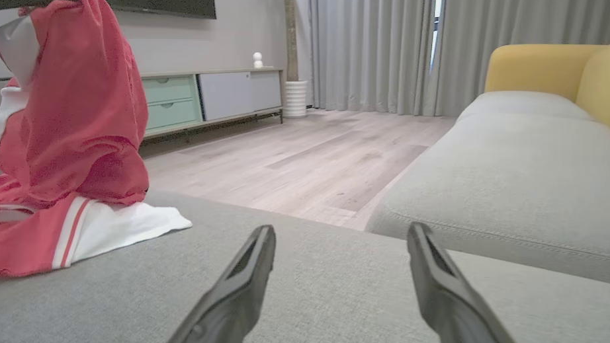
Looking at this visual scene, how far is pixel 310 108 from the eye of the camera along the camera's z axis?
4.12 metres

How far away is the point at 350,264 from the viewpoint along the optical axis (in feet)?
0.98

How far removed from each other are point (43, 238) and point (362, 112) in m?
3.69

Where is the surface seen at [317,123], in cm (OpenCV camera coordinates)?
(12.1, -44.4, 314.7)

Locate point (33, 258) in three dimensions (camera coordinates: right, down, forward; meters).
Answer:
(-0.257, 0.082, 0.318)

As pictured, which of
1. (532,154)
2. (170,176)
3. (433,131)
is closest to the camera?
(532,154)

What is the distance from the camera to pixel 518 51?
225.3 cm

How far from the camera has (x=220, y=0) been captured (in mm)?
2903

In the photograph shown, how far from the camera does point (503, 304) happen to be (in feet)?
0.76

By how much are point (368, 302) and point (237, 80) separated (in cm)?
261.5

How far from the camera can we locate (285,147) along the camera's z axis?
7.679ft

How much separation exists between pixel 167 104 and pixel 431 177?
201.5 cm

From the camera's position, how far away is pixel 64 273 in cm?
30.9

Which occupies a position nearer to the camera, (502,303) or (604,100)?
(502,303)

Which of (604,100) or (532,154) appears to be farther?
(604,100)

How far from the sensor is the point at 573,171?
21.66 inches

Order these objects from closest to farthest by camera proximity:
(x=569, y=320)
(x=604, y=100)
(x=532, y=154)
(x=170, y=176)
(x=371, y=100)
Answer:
(x=569, y=320) → (x=532, y=154) → (x=604, y=100) → (x=170, y=176) → (x=371, y=100)

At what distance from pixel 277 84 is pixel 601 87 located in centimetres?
235.9

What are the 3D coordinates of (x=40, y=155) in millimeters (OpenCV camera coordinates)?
(-281, -16, 370)

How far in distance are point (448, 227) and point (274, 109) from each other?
9.055 feet

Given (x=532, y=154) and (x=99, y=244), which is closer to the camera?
(x=99, y=244)

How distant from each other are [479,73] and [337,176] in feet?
7.61

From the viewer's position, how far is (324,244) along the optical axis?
13.45 inches
